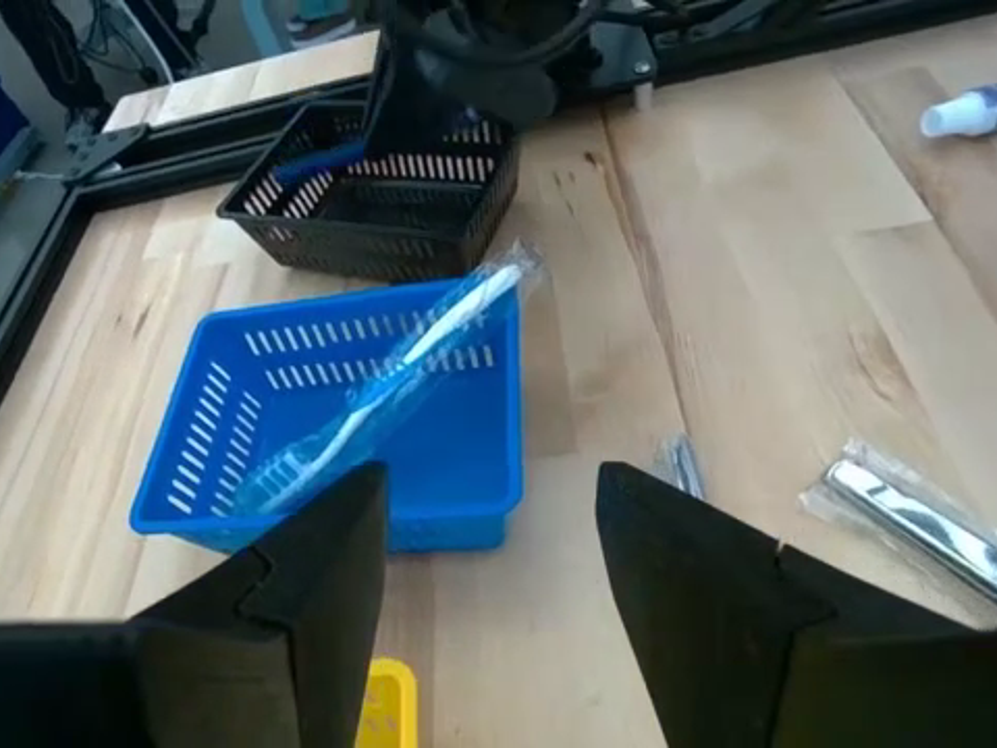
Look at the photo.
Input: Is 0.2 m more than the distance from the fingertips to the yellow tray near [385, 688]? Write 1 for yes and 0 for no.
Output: 1
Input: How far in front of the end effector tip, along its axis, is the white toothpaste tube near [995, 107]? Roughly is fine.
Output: It's 0.27 m.
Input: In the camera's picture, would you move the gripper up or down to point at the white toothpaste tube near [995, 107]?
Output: The answer is up.
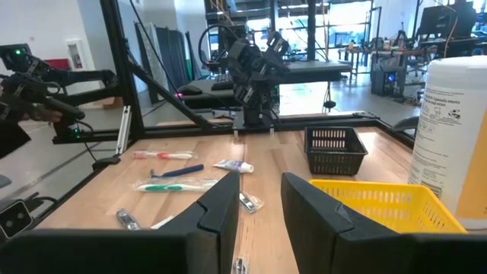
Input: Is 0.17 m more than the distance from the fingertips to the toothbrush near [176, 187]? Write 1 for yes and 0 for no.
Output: 0
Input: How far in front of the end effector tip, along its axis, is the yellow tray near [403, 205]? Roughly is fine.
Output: It's 0.19 m.
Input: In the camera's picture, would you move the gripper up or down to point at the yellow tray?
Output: The answer is down.
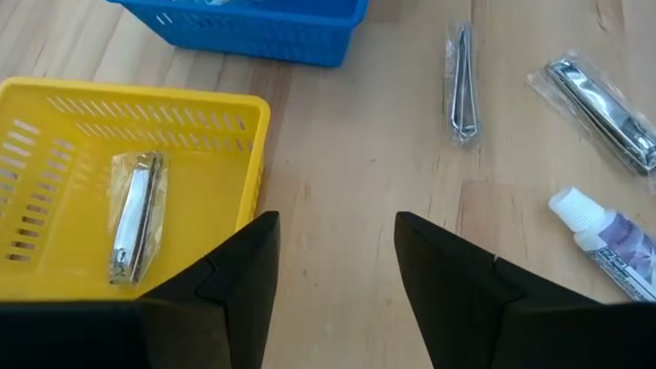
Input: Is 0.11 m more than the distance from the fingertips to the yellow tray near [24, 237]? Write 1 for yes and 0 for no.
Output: 0
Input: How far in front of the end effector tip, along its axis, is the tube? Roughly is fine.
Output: It's 0.05 m.
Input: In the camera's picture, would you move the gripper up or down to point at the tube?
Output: The answer is down.
